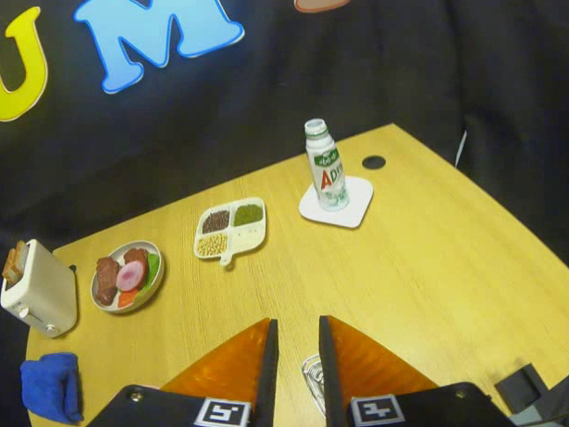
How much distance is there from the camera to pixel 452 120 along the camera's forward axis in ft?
2.62

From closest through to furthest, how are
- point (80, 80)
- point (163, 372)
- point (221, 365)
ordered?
point (221, 365), point (163, 372), point (80, 80)

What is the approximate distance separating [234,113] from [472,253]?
639 millimetres

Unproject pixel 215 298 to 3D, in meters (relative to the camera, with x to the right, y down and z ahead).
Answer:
(-0.125, 0.175, 0.514)

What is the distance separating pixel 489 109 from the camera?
0.64m

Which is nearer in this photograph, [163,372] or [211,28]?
[163,372]

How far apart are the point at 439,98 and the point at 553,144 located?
382mm

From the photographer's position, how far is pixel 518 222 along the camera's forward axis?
43.8 centimetres

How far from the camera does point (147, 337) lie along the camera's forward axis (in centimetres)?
46.9

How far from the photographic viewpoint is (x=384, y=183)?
25.62 inches

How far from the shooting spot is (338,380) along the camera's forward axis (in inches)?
3.48

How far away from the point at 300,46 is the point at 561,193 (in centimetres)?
77.0

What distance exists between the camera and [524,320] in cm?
30.4

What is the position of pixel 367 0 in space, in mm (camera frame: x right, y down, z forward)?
(204, -622, 567)

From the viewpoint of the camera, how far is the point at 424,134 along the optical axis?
0.85 meters

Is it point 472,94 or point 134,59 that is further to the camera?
point 472,94

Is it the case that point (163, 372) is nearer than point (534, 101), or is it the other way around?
point (163, 372)

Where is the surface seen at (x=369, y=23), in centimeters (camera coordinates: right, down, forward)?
(21.4, -56.3, 61.6)

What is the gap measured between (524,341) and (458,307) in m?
0.12

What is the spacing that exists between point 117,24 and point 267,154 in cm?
56.8

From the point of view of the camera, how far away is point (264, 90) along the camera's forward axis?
0.69 m

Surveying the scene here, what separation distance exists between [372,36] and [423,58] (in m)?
0.16

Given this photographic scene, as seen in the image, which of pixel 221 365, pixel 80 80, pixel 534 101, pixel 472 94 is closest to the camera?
pixel 221 365
